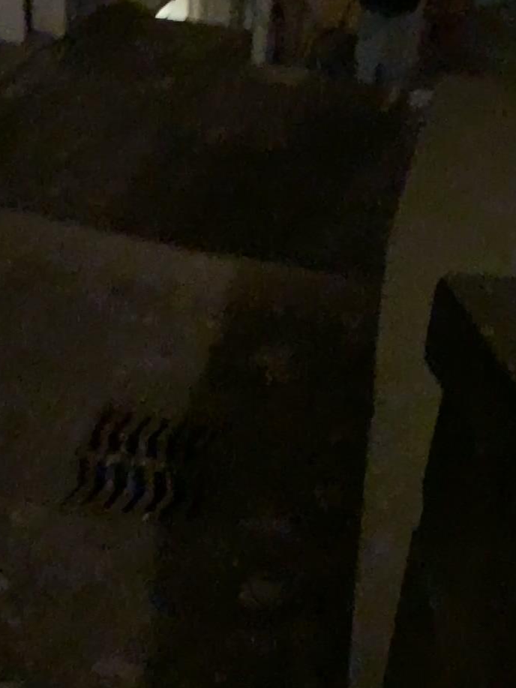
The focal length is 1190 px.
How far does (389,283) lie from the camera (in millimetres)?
3544

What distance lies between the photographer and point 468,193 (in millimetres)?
4067

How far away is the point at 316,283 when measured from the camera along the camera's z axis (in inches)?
167

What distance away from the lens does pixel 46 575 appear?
2.85 m

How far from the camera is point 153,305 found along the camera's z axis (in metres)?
3.98

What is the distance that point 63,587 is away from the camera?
282 centimetres

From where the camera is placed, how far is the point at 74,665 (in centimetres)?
260

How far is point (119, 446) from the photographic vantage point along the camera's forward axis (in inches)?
131

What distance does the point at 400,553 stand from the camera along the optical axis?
2617 millimetres
